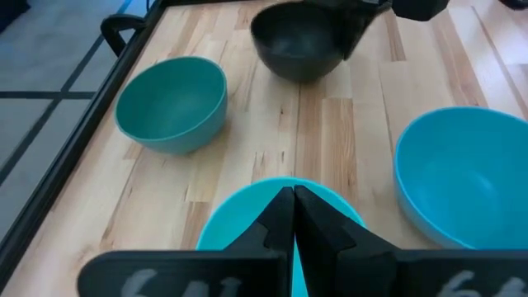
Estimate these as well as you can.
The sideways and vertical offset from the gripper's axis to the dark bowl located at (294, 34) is 0.032m right and 0.086m up.
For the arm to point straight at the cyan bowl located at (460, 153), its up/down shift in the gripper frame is 0.047m down.
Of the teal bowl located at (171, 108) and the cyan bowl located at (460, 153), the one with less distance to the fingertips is the cyan bowl.
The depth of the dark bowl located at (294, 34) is 0.417m.
